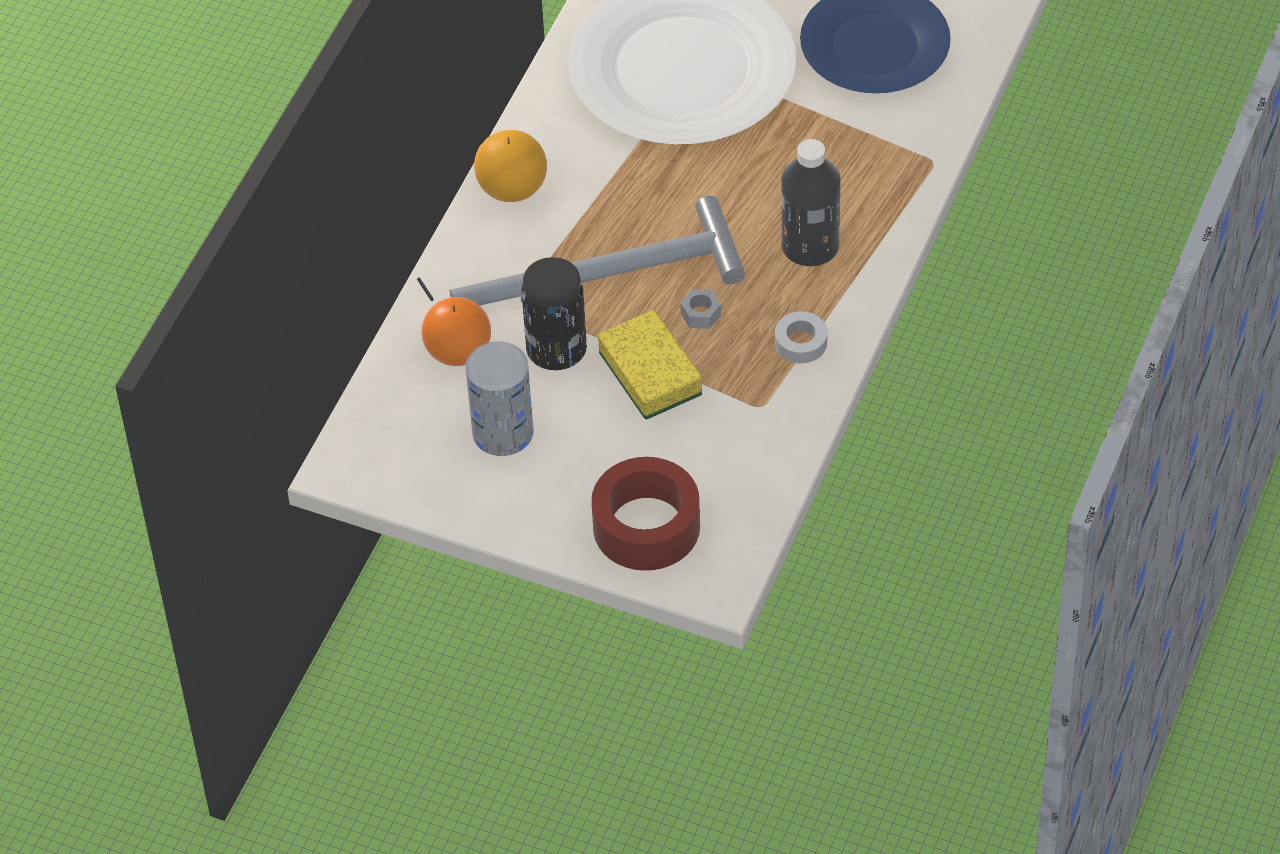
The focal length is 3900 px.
- Is the point at (173, 212) at a shallower depth than the jar at (554, 314)? True or false?
- false
- What depth would a depth sensor at the camera report for the hammer at (636, 258) (m)?
- 4.31 m
- From this vantage point, how far off is the bottle at (810, 206) (m)?
- 4.25 m
- The point at (369, 701) is how far from the hammer at (636, 258) (m)?
- 0.86 m
